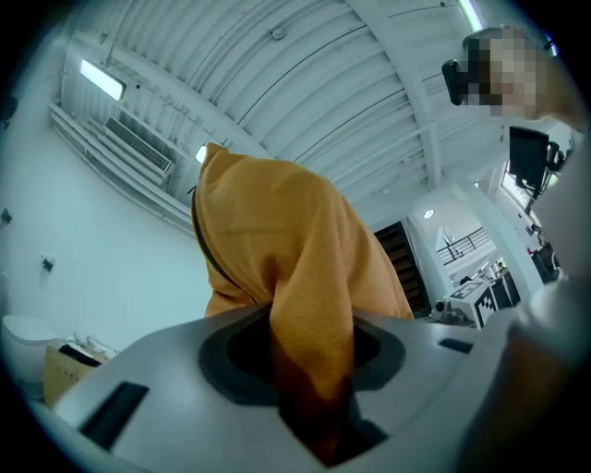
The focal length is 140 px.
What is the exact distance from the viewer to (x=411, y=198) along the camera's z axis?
1655 millimetres

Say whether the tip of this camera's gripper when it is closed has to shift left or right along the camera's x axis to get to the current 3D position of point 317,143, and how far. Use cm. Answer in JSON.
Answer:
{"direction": "right", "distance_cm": 20.0}

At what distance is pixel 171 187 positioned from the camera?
160.7 centimetres

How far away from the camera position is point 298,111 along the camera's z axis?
1102mm

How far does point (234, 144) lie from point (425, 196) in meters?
2.487

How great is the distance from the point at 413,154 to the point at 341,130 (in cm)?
103.2

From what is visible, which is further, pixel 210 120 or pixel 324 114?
pixel 324 114

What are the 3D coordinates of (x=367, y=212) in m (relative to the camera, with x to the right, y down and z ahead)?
(1.093, -0.337, 2.066)

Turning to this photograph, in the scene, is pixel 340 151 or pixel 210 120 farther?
pixel 340 151

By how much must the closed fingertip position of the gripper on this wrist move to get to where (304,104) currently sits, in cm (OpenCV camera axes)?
(5.1, -129.7, 94.3)

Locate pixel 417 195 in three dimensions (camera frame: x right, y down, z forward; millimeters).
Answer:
(1715, -556, 1599)

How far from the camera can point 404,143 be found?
1258mm

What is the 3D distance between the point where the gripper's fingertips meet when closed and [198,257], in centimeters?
237.3

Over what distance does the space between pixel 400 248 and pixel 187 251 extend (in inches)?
140.97

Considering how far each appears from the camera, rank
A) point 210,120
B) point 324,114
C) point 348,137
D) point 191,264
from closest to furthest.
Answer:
point 210,120 → point 324,114 → point 348,137 → point 191,264

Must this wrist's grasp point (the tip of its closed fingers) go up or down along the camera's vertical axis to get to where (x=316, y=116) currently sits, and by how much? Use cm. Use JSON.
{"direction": "up", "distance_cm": 122.4}

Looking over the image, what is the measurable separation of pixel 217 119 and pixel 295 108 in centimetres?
74.9

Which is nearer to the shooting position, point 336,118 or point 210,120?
point 210,120

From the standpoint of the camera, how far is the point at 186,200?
1.833 metres

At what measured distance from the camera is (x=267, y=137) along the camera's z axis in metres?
1.298

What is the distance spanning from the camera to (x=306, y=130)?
1253 millimetres

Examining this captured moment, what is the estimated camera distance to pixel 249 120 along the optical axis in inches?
45.15

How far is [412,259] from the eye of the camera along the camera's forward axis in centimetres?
210.6

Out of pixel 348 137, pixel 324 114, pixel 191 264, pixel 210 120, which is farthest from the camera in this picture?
pixel 191 264

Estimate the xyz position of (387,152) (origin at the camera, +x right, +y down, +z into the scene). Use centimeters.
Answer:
(108.1, -98.7, 138.0)

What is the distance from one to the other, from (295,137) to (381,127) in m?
0.963

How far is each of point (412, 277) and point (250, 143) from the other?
11.283ft
